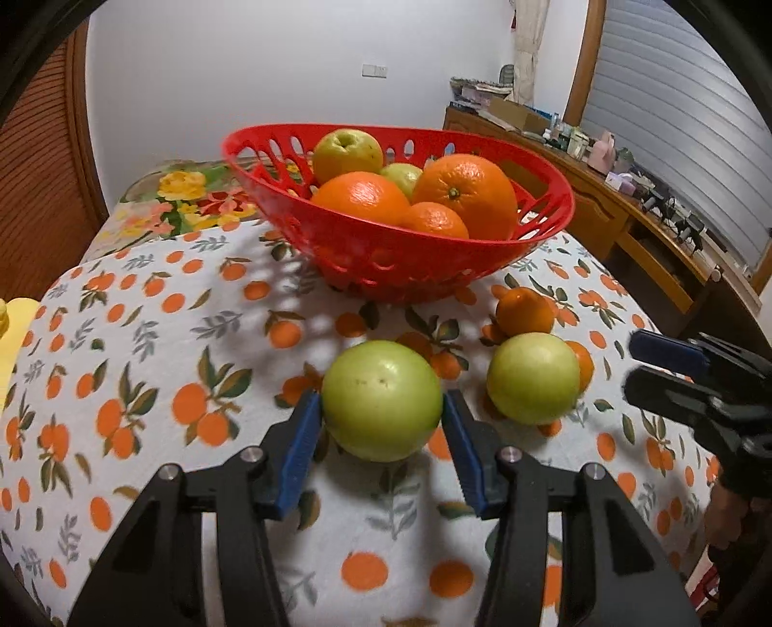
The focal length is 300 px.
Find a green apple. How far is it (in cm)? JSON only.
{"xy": [381, 400], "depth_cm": 9.9}
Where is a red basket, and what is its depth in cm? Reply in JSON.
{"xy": [386, 269], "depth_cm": 14.1}
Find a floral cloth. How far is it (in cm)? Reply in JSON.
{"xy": [183, 197], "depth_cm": 80.2}
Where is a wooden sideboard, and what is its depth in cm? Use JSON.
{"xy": [627, 231], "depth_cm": 87.5}
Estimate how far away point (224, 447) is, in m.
0.126
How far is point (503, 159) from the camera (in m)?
0.238
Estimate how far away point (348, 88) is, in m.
1.492
